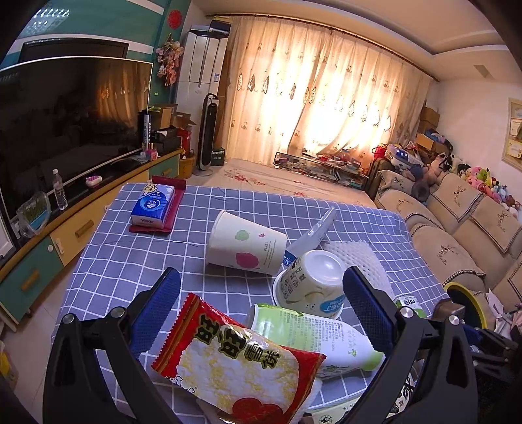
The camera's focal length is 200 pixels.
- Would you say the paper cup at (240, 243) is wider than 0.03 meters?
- Yes.
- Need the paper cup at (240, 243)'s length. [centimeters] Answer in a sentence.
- The estimate for the length of the paper cup at (240, 243) is 8.4 centimeters.
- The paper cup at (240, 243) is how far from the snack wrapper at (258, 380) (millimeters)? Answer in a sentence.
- The segment joining the snack wrapper at (258, 380) and the paper cup at (240, 243) has a length of 141 millimeters.
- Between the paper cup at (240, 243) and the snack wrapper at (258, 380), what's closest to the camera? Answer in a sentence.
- Of the paper cup at (240, 243) and the snack wrapper at (258, 380), the shallower in depth is the snack wrapper.
